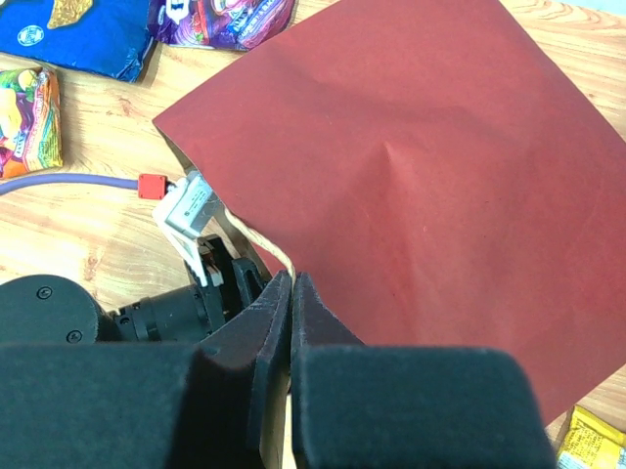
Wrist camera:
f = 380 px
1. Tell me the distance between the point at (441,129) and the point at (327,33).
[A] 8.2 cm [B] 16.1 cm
A
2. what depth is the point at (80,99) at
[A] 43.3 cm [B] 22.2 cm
A
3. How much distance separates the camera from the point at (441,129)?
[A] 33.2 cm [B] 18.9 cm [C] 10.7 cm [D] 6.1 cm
B
